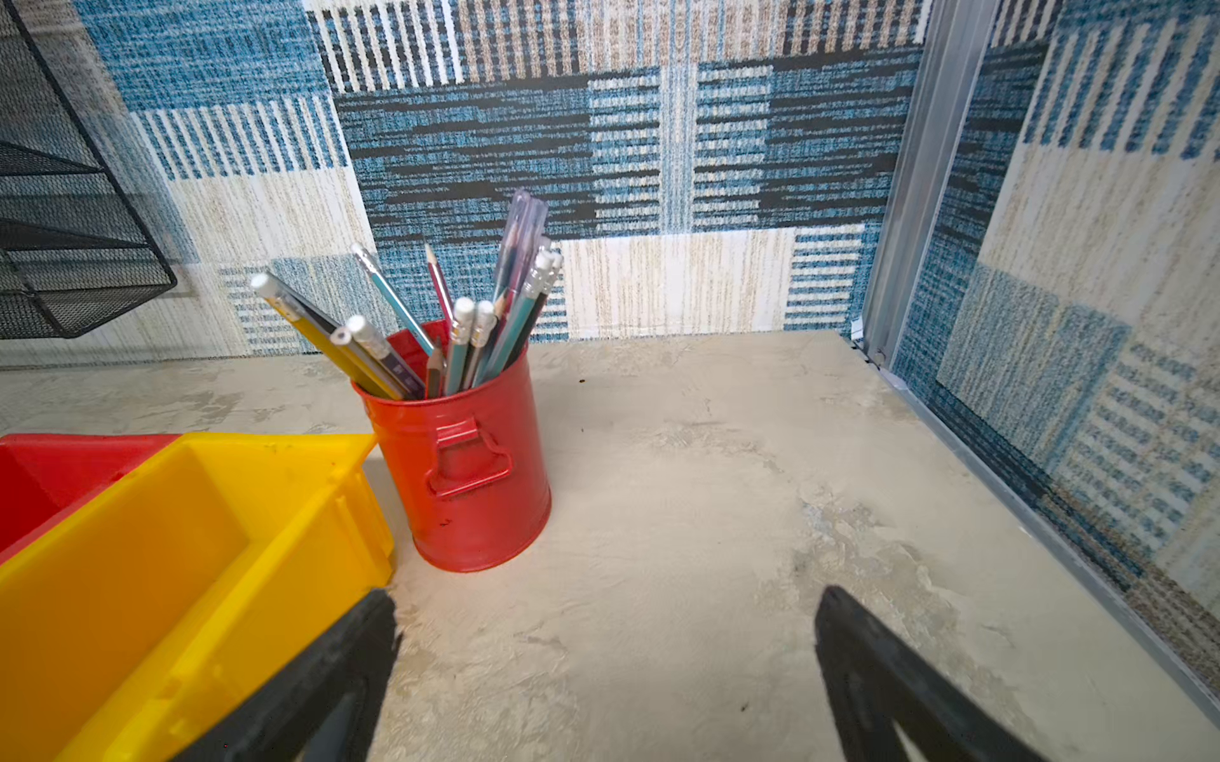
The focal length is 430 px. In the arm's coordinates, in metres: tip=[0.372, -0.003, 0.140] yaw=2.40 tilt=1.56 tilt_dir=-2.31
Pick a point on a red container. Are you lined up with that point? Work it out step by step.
Red container: pixel (459, 446)
Where the gripper would land if lowered vertically: below the picture
Offset right in the picture ≈ -0.071 m
Offset up in the picture ≈ 0.114 m
Picture right, in the arm's axes = (cos(yaw), sin(yaw)) = (cos(2.40), sin(2.40)) = (-0.737, 0.675)
Picture up, in the arm's axes = (-sin(yaw), cos(yaw)) = (-0.675, -0.737)
Move = offset right * picture right + offset up * picture up = -0.071 * (-0.737, 0.675) + 0.114 * (-0.675, -0.737) = (-0.025, -0.132) m
Goal = tip + move = (0.372, -0.003) + (-0.025, -0.132) = (0.347, -0.135) m
Distance to move = sqrt((-0.025)^2 + (-0.132)^2) = 0.134 m
Lined up (within 0.02 m)? 0.134 >= 0.02, so no
